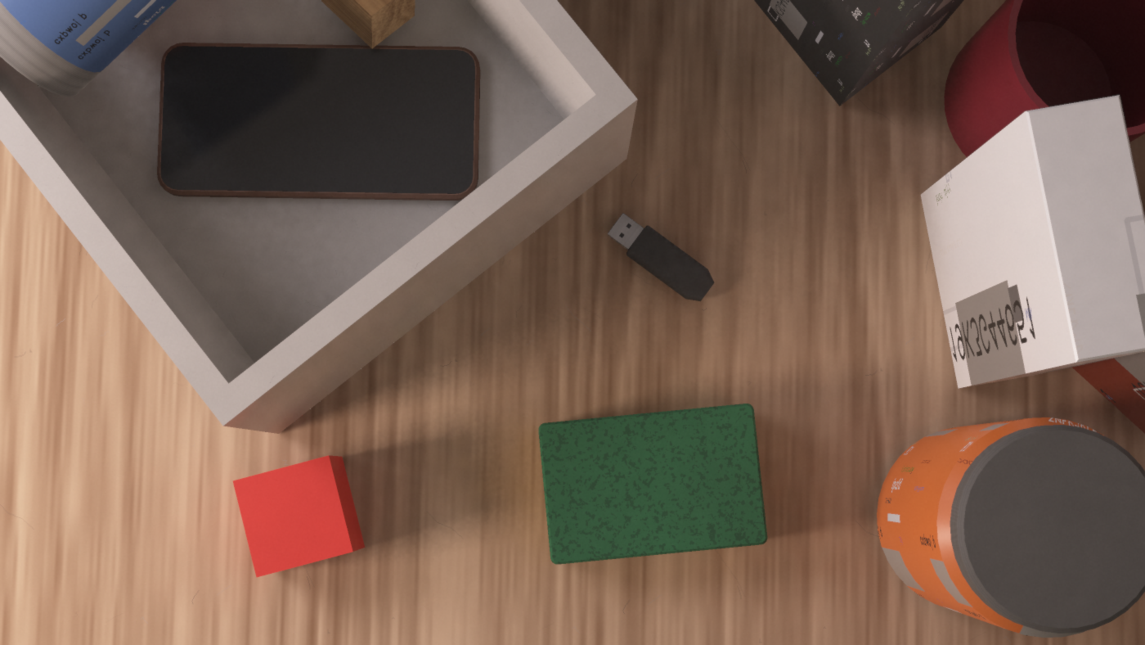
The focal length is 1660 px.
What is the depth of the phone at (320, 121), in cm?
74.7
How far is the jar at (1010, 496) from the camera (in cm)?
61.2
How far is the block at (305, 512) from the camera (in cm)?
70.3
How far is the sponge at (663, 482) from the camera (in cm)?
71.0
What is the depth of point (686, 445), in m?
0.707
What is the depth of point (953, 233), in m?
0.706
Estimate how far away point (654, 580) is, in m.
0.737
